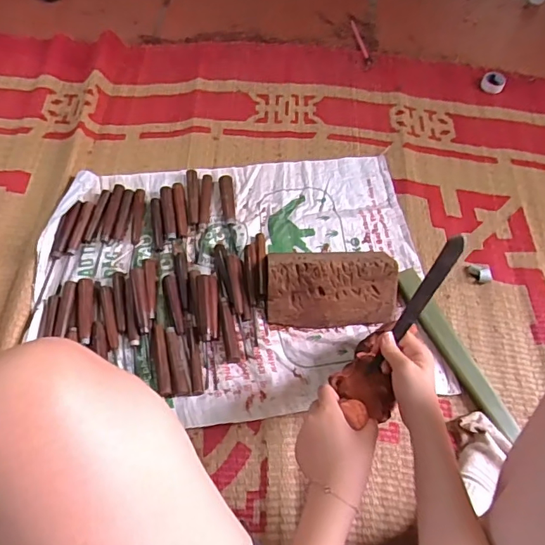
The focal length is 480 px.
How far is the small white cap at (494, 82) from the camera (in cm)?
102.5
